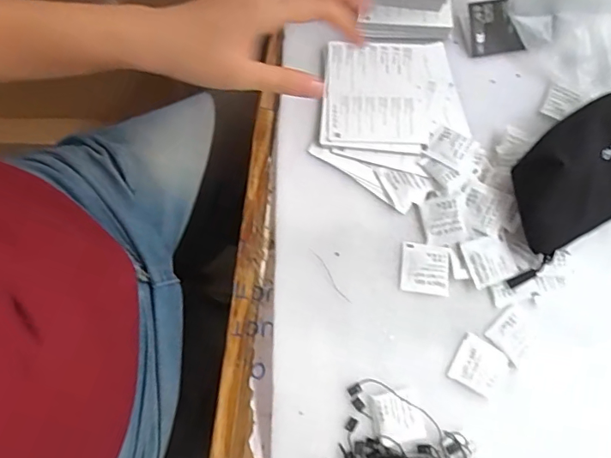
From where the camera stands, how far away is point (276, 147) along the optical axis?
0.454 metres

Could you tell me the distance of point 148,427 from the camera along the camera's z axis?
430 mm

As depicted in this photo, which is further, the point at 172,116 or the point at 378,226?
the point at 172,116

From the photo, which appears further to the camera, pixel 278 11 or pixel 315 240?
pixel 315 240

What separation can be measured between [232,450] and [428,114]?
0.340 meters

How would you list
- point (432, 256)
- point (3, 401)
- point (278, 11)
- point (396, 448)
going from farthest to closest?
point (432, 256) > point (396, 448) > point (278, 11) > point (3, 401)

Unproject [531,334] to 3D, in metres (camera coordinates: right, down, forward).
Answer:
(0.194, 0.090, 0.422)

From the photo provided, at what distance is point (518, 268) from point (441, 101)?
6.80 inches

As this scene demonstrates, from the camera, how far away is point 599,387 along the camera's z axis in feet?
1.406

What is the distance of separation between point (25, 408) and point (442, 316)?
0.311 m

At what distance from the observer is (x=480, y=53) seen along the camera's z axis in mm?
498

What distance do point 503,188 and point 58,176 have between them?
40.1 centimetres

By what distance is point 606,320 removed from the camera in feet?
1.432

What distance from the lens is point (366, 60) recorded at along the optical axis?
1.543 ft

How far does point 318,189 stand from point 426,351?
166 mm

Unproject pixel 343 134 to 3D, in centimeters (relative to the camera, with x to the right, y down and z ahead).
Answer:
(3.5, -8.6, 44.8)

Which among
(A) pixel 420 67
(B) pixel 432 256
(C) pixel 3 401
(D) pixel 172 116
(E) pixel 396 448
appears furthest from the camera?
(D) pixel 172 116

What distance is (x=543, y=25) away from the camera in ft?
1.543

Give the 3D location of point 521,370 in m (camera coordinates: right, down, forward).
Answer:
(0.181, 0.119, 0.413)

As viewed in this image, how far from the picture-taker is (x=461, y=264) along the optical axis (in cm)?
42.5

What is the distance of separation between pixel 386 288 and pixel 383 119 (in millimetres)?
157

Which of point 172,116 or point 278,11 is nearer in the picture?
point 278,11

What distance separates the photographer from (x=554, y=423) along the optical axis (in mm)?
411
